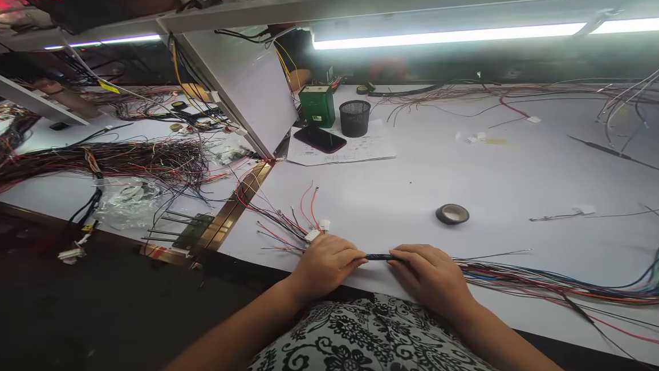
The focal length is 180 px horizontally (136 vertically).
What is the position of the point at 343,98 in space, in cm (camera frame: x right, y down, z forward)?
(5.0, -44.0, 68.0)

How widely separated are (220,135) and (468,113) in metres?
0.80

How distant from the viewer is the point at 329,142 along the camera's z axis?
2.167ft

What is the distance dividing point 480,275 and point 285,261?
33.6cm

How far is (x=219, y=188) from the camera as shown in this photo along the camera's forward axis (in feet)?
1.57

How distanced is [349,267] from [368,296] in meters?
0.08

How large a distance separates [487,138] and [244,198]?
668 millimetres

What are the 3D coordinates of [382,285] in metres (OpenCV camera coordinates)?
(0.089, 0.225, 0.313)

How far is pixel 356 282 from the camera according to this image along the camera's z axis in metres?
0.33

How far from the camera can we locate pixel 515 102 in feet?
1.82

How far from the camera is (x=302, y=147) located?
0.54 m

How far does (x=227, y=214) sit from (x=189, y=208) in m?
0.11

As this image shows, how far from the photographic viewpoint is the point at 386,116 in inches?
23.18

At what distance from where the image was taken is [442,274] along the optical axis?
9.91 inches

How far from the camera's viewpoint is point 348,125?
0.53 metres

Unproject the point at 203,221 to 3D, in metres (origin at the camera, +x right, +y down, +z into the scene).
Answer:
(-0.301, 0.114, 0.425)

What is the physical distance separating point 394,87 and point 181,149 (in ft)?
2.58

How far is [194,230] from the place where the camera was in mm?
415
